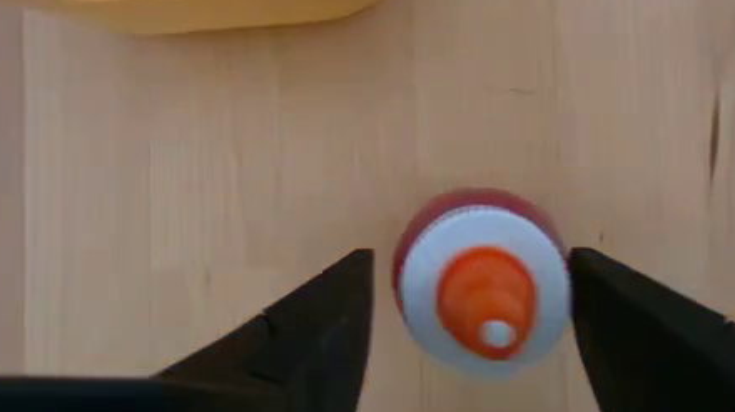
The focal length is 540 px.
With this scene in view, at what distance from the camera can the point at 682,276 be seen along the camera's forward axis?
6.88 inches

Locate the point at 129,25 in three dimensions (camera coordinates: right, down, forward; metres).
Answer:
(-0.075, -0.057, 0.174)

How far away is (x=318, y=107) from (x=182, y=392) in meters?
0.153

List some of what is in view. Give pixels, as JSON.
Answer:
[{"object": "white collar", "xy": [481, 282]}]

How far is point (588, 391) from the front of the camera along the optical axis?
178 millimetres

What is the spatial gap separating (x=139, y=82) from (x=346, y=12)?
0.079m

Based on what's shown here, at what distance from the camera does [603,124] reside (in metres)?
0.177

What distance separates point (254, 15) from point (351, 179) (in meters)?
0.061

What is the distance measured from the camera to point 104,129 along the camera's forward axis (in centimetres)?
19.6

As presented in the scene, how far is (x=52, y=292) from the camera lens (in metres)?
0.198

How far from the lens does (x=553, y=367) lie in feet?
0.588

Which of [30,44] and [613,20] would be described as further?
[30,44]

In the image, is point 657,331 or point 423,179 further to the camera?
point 423,179

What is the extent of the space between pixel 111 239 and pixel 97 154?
0.099 feet

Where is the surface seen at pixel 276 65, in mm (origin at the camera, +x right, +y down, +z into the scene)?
(-31, -49, 190)

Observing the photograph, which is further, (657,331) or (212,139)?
(212,139)

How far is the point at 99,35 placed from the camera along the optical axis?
0.196 m

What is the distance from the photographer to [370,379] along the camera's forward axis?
18.6cm
